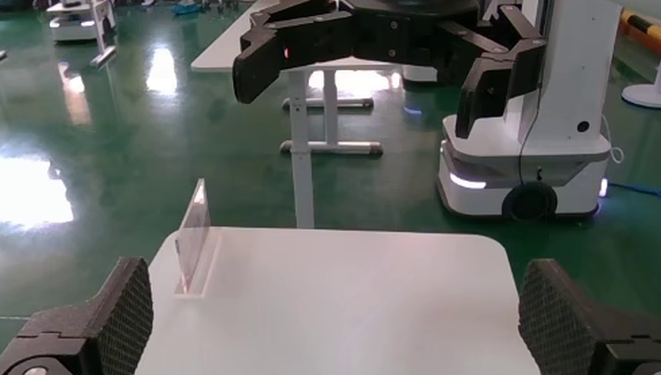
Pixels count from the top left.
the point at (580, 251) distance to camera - 204 centimetres
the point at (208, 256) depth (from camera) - 96 centimetres
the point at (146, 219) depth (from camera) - 248 centimetres
